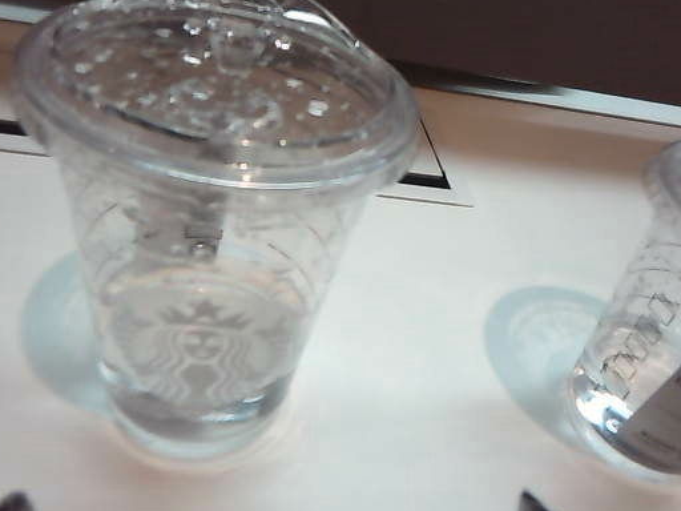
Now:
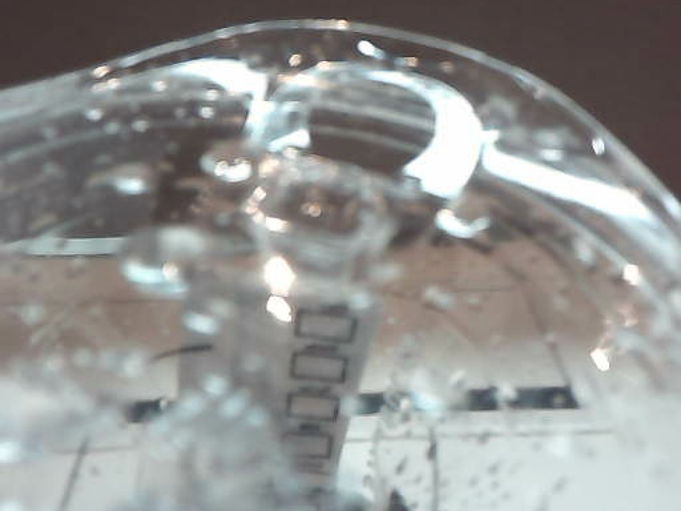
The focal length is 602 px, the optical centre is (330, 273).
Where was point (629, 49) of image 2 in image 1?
out of view
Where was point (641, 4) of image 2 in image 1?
out of view
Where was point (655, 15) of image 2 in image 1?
out of view
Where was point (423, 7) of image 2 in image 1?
out of view
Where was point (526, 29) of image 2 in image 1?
out of view
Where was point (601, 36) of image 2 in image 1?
out of view
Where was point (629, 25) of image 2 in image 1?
out of view
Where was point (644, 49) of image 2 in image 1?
out of view
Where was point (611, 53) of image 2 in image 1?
out of view
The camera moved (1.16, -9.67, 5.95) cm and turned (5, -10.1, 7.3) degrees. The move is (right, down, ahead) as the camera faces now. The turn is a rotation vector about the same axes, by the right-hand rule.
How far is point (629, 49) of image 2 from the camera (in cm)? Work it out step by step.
Same point in image 1: out of view, so can't triangulate
Depth by eye ≈ 31.9 cm
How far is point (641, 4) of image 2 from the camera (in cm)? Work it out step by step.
Same point in image 1: out of view, so can't triangulate
Depth by eye ≈ 30.3 cm
